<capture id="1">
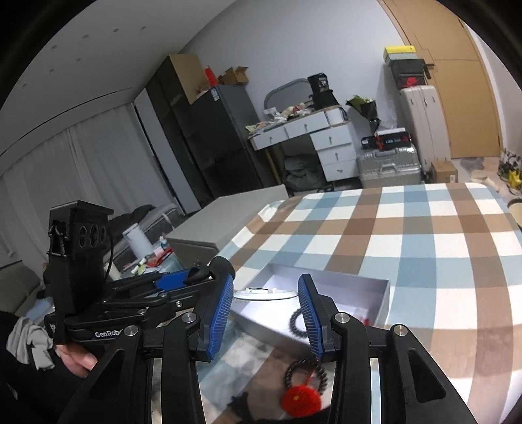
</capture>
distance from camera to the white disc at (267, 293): 5 inches
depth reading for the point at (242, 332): 11 inches
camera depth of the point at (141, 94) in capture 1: 86 inches
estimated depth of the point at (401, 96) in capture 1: 42 inches
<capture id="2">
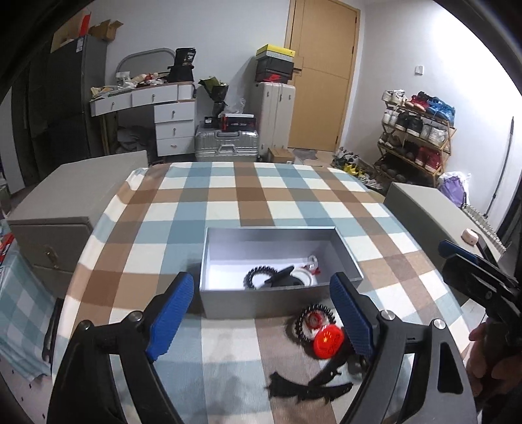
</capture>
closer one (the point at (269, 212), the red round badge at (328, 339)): The red round badge at (328, 339)
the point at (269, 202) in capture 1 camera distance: 26 inches
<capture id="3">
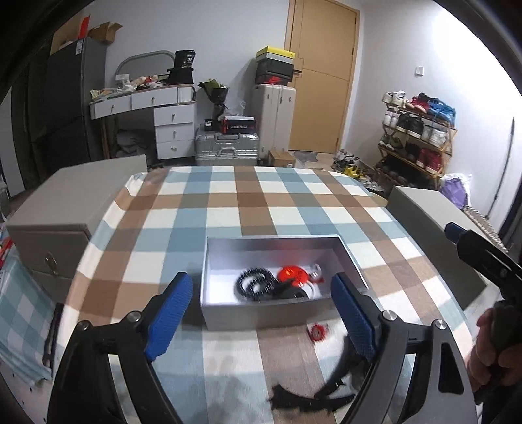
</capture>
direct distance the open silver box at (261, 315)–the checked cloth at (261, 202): 11 inches
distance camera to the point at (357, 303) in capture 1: 9 inches
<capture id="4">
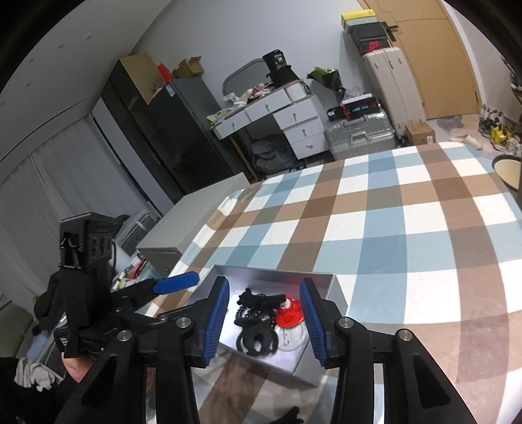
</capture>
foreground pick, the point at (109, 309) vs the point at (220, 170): The point at (109, 309)
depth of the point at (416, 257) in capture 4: 7 inches
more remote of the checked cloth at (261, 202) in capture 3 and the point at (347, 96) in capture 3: The point at (347, 96) in capture 3
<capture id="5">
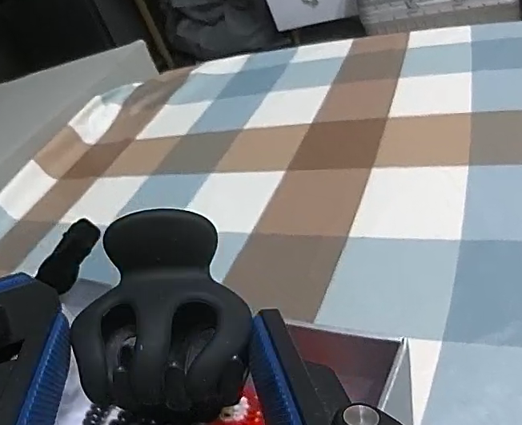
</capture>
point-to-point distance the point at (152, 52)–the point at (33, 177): 66 inches
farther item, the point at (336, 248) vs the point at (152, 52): The point at (152, 52)
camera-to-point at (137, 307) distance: 5 inches
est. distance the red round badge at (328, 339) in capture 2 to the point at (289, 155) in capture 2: 59 inches
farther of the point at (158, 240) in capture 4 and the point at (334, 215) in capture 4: The point at (158, 240) in capture 4
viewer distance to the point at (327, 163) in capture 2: 78 inches
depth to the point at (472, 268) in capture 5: 9 inches
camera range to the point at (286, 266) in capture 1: 11 inches
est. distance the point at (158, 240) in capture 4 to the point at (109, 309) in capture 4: 20 inches
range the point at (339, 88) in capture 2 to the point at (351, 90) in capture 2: 7 inches
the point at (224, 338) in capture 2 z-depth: 8 inches
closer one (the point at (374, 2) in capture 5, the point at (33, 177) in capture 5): The point at (33, 177) in capture 5
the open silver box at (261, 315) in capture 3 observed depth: 7 inches
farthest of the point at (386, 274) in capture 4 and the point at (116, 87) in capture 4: The point at (116, 87) in capture 4
